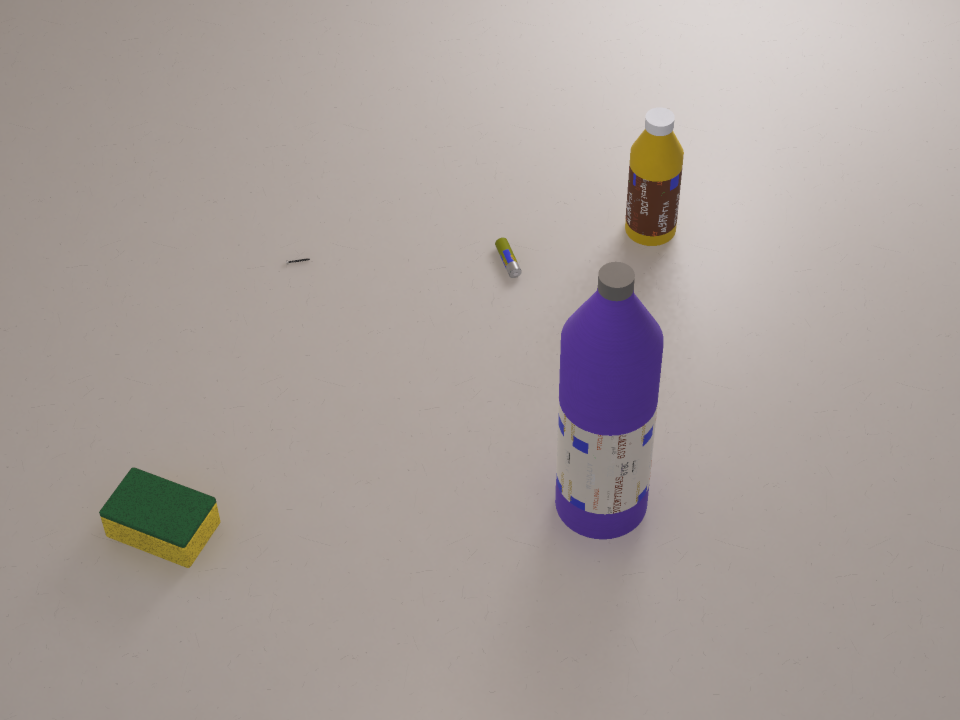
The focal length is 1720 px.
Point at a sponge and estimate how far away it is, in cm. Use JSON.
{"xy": [160, 517], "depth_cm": 159.3}
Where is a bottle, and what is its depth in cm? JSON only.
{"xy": [607, 408], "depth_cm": 147.4}
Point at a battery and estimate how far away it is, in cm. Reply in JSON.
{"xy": [508, 257], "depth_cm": 184.6}
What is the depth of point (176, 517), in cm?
159.2
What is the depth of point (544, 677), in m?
1.52
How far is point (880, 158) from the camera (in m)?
1.96
